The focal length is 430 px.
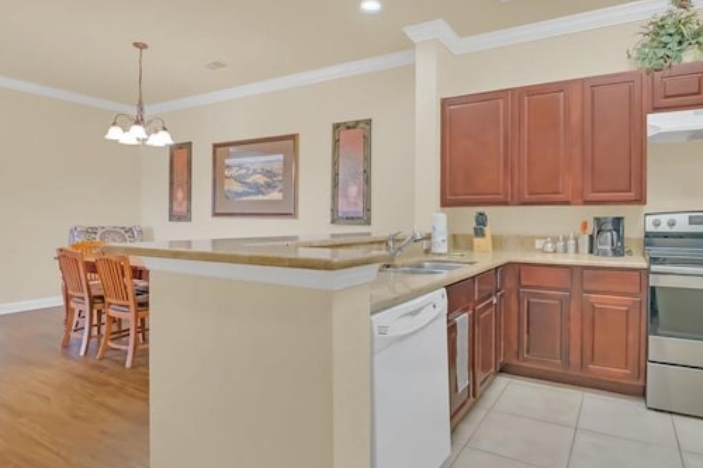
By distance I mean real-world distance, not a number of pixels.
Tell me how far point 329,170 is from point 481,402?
2931 mm

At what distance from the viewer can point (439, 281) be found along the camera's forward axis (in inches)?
78.4

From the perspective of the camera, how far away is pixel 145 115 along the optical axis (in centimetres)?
660

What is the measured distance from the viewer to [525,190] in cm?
319

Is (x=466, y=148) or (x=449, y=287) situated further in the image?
(x=466, y=148)

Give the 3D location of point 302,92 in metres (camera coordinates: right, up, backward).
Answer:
(-0.54, 1.63, -4.96)

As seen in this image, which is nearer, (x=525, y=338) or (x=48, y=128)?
(x=525, y=338)

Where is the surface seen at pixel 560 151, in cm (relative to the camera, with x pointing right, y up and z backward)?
(154, 61, -305)

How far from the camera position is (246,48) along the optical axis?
4.18 meters

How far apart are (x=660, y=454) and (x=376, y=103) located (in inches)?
142

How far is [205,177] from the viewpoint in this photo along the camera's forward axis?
5949 mm

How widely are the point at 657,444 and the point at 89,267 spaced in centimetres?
430

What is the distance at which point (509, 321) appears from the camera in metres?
3.01

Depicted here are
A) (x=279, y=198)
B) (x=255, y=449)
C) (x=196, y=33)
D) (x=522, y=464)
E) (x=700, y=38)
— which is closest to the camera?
(x=255, y=449)

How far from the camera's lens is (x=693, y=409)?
240 cm

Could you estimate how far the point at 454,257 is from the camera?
3029 millimetres

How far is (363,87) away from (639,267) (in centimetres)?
308

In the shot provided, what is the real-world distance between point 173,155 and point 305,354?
18.7ft

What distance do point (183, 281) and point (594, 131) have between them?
2.81 m

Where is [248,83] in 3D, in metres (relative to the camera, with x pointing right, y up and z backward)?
(-1.24, 1.83, -5.33)

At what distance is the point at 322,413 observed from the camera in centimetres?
131

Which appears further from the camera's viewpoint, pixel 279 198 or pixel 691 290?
pixel 279 198

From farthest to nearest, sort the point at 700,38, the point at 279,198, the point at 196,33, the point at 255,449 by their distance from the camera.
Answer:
1. the point at 279,198
2. the point at 196,33
3. the point at 700,38
4. the point at 255,449
